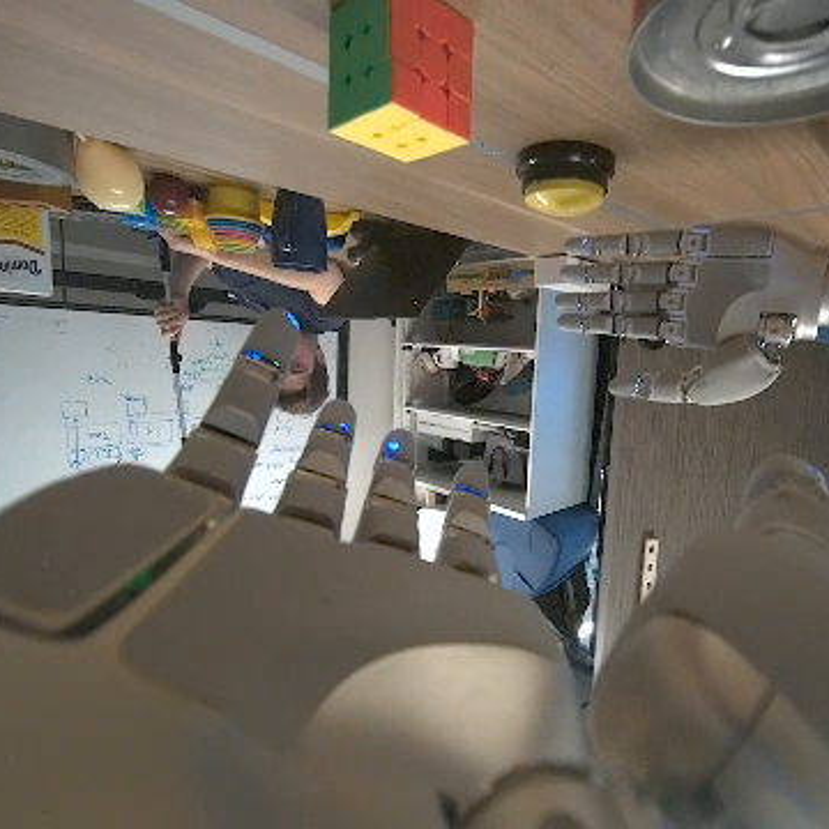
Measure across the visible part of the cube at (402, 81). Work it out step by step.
True span ≈ 7.2 cm
Opposite edges: (330, 81), (470, 81)
Apparent span = 470 - 330 = 140 px
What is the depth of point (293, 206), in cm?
72.1
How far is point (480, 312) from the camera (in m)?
2.245
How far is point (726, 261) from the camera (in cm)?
45.1
